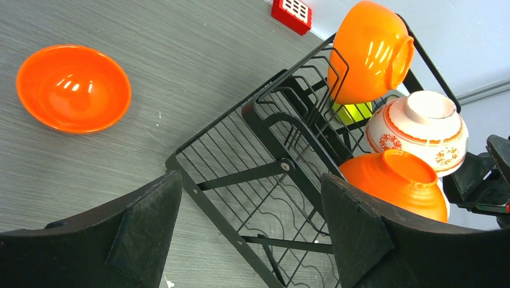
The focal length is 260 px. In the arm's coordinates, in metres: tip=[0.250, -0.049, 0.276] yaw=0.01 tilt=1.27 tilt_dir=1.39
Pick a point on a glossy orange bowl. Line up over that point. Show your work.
Glossy orange bowl: at (390, 173)
Where the gripper would land: (151, 212)
Gap right in the picture: about 0.136 m
Gap up in the picture: about 0.019 m
Picture right, in the arm's axes = (cos(yaw), sin(yaw)) = (cos(0.01), sin(0.01)) = (1.000, 0.010)
Picture up, in the arm's axes = (-sin(yaw), cos(yaw)) = (-0.010, 1.000)
Move = gap right * picture right + gap up * picture up = 0.136 * (1.000, 0.010) + 0.019 * (-0.010, 1.000) = (0.136, 0.020) m
New position = tip + move = (0.250, -0.049) + (0.136, 0.020) = (0.386, -0.029) m
Distance to move = sqrt(0.136^2 + 0.020^2) = 0.137 m
Lined up before moving (within 0.02 m)? 0.137 >= 0.02, so no
